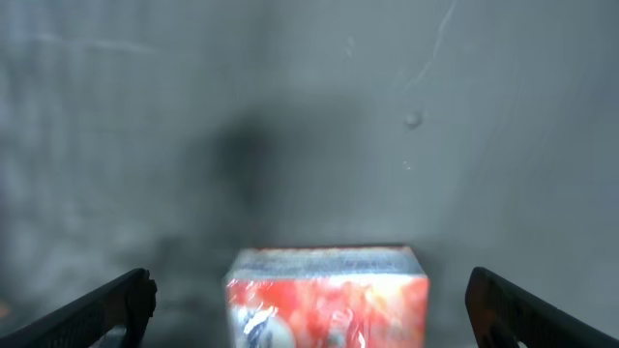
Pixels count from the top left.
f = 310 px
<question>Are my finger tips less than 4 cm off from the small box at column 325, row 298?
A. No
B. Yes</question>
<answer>B.</answer>
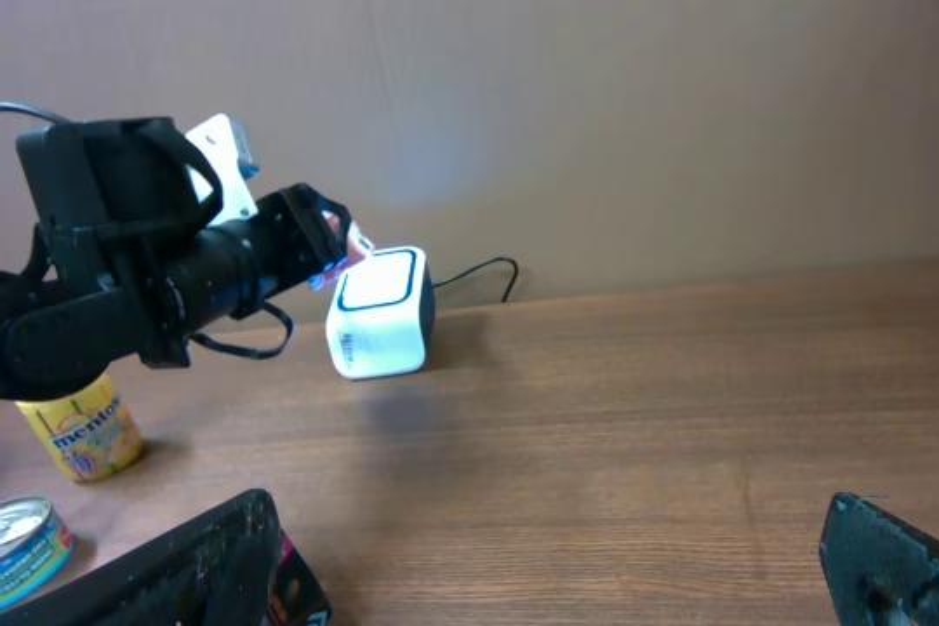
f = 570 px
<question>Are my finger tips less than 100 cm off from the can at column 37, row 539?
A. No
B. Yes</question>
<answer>B.</answer>
